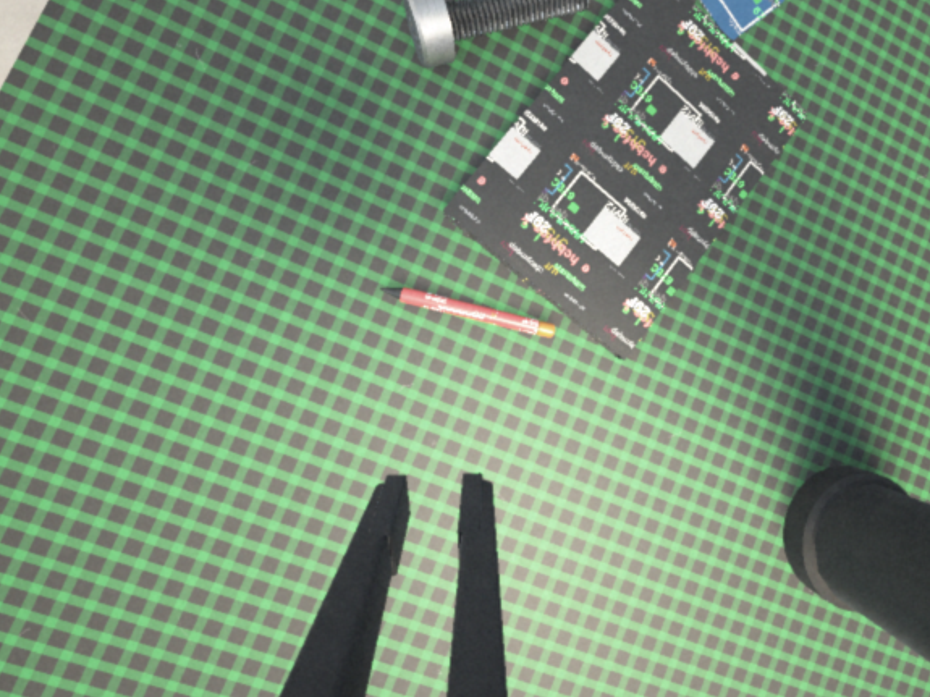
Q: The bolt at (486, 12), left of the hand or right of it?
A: Right.
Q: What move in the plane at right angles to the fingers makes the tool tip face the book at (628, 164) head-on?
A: 0.098 m to the right, 0.067 m up.
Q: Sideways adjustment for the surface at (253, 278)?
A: 0.122 m to the left.
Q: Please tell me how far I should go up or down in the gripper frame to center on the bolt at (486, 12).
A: 0.147 m up.
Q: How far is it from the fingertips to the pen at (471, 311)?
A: 0.160 m.
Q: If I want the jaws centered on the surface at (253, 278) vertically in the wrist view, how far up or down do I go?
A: 0.009 m up.
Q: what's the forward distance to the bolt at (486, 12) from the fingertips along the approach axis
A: 0.211 m.
